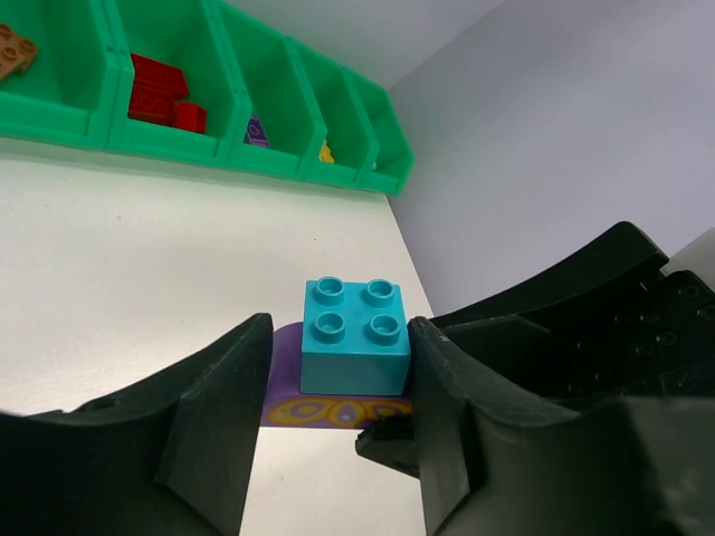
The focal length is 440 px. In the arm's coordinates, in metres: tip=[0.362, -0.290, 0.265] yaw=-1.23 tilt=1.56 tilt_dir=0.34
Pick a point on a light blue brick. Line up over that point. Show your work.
Light blue brick: pixel (355, 343)
Where the gripper would land: (337, 324)
Error right in the image ≈ -0.010 m (measured parallel to the ground, though from here the point appears right of the landing spot)
Error up in the image ≈ -0.018 m
Image right, in the arm's axes = (cos(yaw), sin(yaw)) = (cos(-1.23), sin(-1.23)) = (0.334, -0.942)
Image up, in the arm's axes = (-sin(yaw), cos(yaw)) = (0.942, 0.334)
Move = error right × image right + error up × image up = -0.010 × (0.334, -0.942) + (-0.018) × (0.942, 0.334) = (-0.020, 0.003) m
Goal = tip + move = (0.362, -0.290) + (-0.020, 0.003) = (0.342, -0.287) m
Distance to move = √((-0.020)² + 0.003²) = 0.02022 m
Lined up to begin with (within 0.02 m)? 0.02022 ≥ 0.02, so no
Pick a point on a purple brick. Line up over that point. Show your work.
Purple brick: pixel (288, 408)
Where the gripper would land: (337, 324)
Error right in the image ≈ -0.007 m
Error up in the image ≈ -0.028 m
Image right, in the arm's axes = (cos(yaw), sin(yaw)) = (cos(-1.23), sin(-1.23)) = (0.334, -0.942)
Image up, in the arm's axes = (-sin(yaw), cos(yaw)) = (0.942, 0.334)
Move = error right × image right + error up × image up = -0.007 × (0.334, -0.942) + (-0.028) × (0.942, 0.334) = (-0.029, -0.003) m
Goal = tip + move = (0.362, -0.290) + (-0.029, -0.003) = (0.333, -0.293) m
Distance to move = √((-0.029)² + (-0.003)²) = 0.029 m
Lined up to begin with (within 0.02 m)? 0.029 ≥ 0.02, so no
